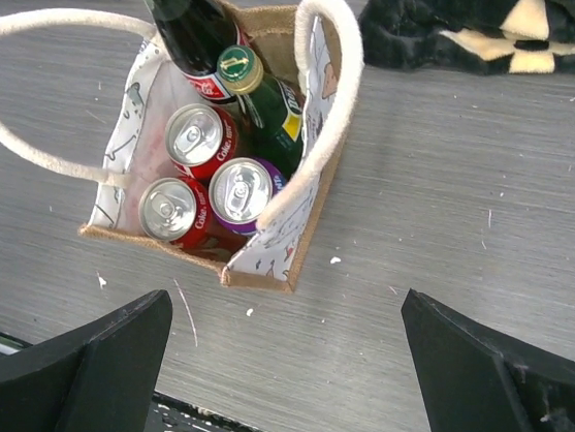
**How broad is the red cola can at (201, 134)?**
~62 millimetres

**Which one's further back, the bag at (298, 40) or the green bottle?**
The green bottle

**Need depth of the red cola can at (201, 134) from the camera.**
~337 millimetres

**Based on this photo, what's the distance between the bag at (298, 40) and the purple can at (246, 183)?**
~115 millimetres

